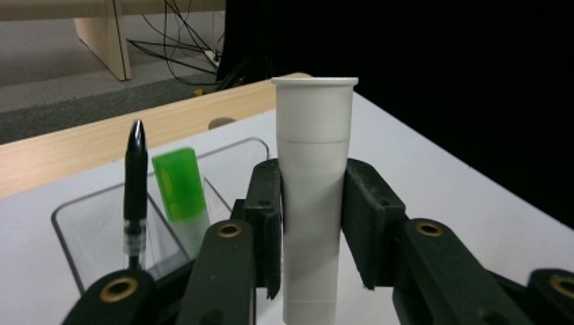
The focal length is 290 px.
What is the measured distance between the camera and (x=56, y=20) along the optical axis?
1.898 meters

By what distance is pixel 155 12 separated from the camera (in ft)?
4.817

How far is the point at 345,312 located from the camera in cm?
24.0

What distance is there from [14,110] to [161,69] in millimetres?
724

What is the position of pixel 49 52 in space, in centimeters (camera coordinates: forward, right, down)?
(163.1, -133.0, -62.0)

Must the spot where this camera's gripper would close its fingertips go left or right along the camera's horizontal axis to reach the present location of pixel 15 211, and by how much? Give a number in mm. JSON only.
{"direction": "left", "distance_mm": 233}

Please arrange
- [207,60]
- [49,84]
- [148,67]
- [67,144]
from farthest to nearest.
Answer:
[207,60], [148,67], [49,84], [67,144]

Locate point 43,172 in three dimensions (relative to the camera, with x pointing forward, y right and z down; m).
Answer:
(0.296, -0.247, 0.010)

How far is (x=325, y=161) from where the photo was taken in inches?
3.16

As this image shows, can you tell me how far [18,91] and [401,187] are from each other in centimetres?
173.1

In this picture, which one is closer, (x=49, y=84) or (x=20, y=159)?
(x=20, y=159)

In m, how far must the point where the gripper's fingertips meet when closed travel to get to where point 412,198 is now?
0.285

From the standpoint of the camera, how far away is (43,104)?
1317mm

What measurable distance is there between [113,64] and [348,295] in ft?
5.779

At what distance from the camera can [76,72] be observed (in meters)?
1.545

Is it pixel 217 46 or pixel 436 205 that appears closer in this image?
pixel 436 205

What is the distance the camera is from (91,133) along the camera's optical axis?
350 millimetres

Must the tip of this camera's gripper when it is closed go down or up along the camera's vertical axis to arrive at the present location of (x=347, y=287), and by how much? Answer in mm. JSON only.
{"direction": "down", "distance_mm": 102}

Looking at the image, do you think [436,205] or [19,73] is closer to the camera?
[436,205]

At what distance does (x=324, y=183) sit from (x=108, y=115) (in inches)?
60.97

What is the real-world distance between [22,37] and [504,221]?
7.740ft

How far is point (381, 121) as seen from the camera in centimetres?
47.6

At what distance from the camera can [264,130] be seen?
396mm

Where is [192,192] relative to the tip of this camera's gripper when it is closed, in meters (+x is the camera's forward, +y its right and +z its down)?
(0.060, -0.065, 0.010)

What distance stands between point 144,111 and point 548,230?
0.547 m

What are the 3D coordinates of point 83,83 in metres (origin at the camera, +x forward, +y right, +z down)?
(1.489, -1.041, -0.407)

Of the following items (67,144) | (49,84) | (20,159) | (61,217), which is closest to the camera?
(61,217)
